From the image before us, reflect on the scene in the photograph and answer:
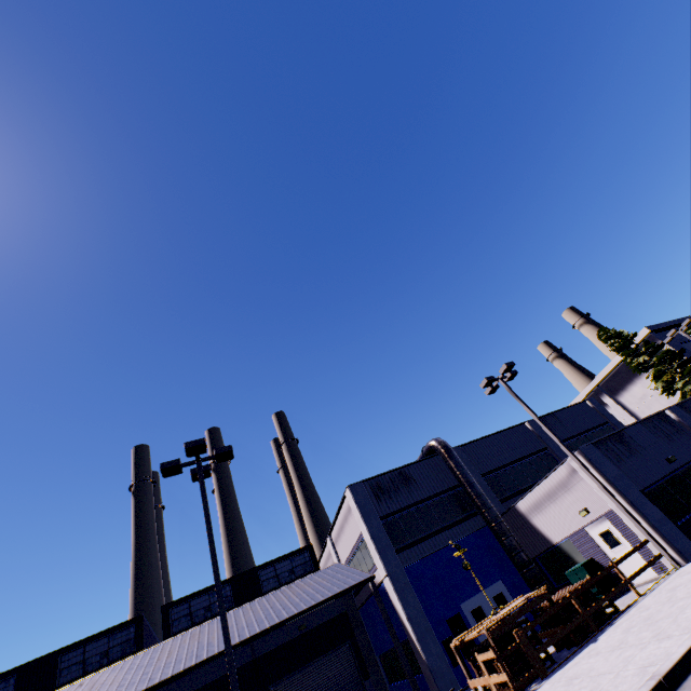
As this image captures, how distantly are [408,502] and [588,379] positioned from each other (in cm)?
5038

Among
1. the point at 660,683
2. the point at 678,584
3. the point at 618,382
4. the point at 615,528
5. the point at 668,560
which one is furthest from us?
the point at 618,382

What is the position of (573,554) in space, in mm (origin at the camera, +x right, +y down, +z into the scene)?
(11473, 10497, 17359)

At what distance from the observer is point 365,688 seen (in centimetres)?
2002

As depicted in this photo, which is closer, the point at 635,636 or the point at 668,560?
the point at 635,636

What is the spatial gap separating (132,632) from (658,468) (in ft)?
104

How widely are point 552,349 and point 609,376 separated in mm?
14304

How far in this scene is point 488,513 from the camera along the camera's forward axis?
66.8 ft

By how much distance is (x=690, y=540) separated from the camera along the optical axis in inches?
541

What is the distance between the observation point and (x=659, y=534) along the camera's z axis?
44.6ft

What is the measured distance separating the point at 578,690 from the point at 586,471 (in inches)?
371

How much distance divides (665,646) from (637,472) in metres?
10.5

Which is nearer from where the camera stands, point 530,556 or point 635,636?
point 635,636

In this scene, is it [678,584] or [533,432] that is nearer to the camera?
[678,584]

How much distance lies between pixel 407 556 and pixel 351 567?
5.39 m

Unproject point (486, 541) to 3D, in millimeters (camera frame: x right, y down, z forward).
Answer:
(8271, 11503, 20281)

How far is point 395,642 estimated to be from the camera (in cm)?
1709

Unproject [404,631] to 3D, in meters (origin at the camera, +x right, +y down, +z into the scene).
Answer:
(2.99, 14.52, 17.56)

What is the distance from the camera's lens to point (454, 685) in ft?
49.8

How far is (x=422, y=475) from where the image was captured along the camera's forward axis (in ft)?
74.5

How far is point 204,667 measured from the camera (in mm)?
19516

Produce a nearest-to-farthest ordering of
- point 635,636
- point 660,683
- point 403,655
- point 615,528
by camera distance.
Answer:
1. point 660,683
2. point 635,636
3. point 615,528
4. point 403,655

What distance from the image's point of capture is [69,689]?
17.5 m
